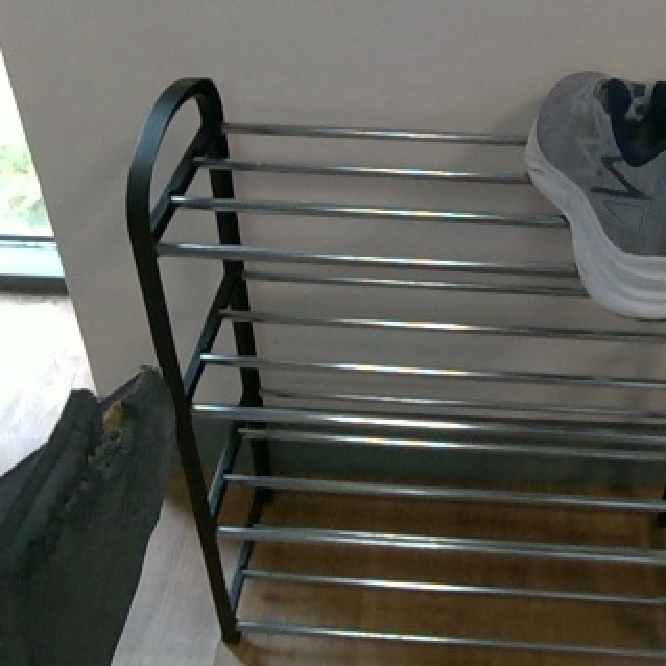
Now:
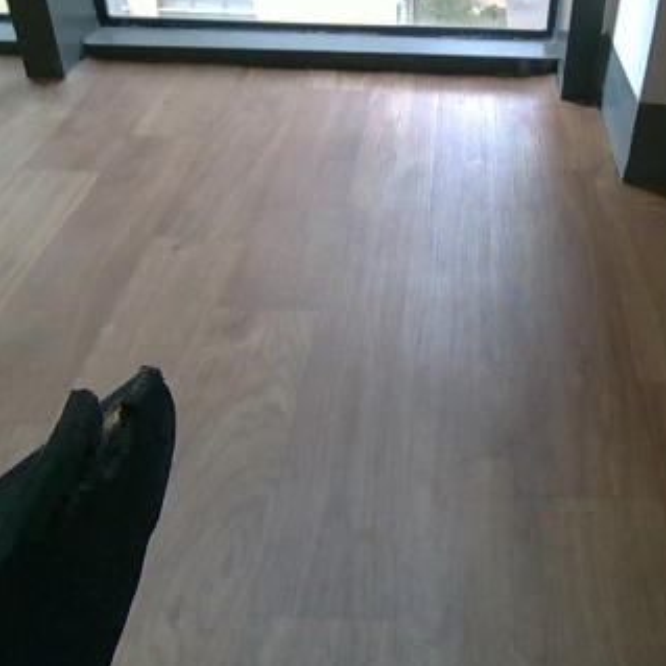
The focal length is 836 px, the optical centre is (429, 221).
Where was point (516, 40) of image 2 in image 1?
hidden
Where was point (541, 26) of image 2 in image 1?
hidden
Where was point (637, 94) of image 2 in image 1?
hidden
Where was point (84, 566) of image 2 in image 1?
on the gripper
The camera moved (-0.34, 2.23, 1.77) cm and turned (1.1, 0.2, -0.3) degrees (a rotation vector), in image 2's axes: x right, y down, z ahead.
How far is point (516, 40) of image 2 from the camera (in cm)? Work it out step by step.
Same point in image 1: hidden, so can't triangulate
Estimated depth ≈ 145.1 cm
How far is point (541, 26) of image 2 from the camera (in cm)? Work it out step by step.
Same point in image 1: hidden, so can't triangulate
Estimated depth ≈ 147.1 cm
